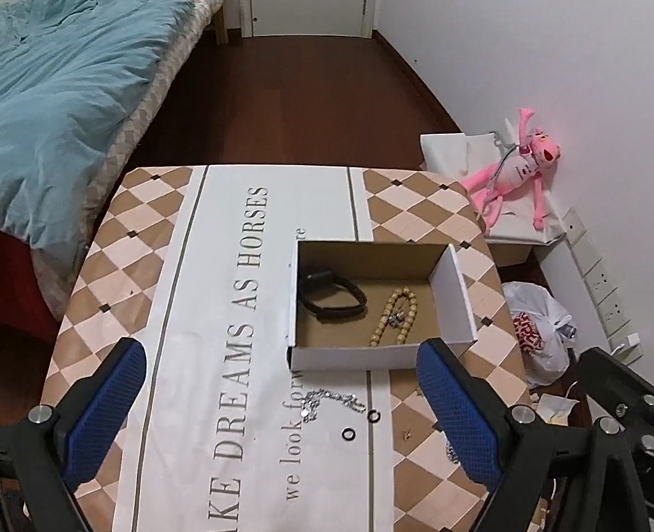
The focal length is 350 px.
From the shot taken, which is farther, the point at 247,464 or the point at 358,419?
the point at 358,419

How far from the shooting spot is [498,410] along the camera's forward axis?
0.08 metres

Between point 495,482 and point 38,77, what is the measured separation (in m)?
1.00

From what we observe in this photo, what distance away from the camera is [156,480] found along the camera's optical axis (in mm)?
265

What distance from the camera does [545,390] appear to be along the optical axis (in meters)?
0.79

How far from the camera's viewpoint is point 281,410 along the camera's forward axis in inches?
12.95

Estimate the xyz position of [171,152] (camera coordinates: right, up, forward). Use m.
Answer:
(-0.600, 0.442, 1.220)

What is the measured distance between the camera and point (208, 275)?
41.0 cm

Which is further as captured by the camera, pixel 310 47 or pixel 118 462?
pixel 310 47

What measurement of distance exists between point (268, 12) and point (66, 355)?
7.971ft

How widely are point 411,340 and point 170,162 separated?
3.784ft

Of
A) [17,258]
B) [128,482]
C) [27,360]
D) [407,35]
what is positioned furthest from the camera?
[407,35]

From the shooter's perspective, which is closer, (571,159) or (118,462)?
(118,462)

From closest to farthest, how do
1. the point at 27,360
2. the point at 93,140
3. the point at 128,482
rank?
the point at 128,482, the point at 93,140, the point at 27,360

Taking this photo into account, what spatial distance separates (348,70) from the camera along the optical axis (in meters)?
1.78

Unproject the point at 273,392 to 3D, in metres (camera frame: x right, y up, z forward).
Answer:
(-0.052, -0.130, 0.339)

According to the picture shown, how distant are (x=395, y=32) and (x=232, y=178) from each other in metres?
1.95

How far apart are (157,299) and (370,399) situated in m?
0.27

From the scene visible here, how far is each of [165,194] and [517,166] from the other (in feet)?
2.93

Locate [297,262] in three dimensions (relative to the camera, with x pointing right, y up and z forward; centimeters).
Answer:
(-3.0, 0.4, 34.8)

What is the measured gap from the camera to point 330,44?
80.24 inches

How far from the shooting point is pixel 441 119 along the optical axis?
148.1 centimetres

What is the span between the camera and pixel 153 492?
0.26m
